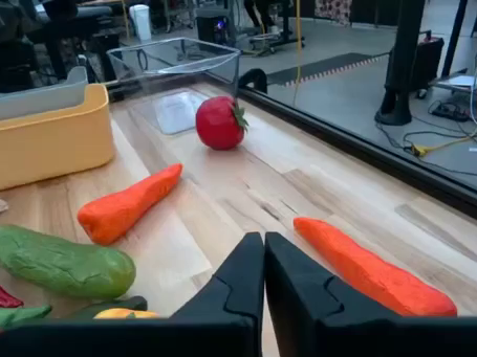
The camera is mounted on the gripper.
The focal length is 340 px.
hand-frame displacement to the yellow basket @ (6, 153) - Left: 10.8 inches / down: 1.6 inches / forward: 11.2 inches
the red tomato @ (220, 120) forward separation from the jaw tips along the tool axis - 13.4 inches
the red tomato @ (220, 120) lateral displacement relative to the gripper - Left: 1.1 inches
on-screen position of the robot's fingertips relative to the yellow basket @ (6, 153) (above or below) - Below
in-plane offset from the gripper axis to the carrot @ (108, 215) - Left: 4.8 inches / down: 2.8 inches
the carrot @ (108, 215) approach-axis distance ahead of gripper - 7.0 inches
